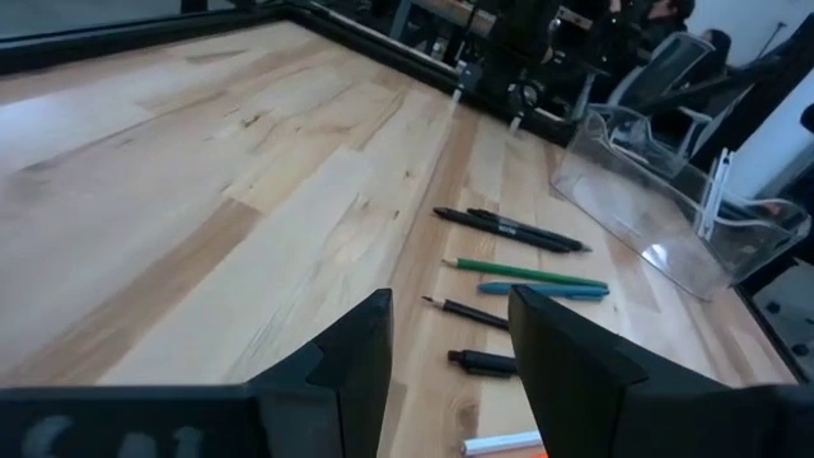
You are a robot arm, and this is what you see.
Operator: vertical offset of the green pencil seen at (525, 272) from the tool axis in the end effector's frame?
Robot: Move the gripper 0.099 m down.
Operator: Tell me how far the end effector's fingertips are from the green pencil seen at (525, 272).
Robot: 0.265 m, roughly.
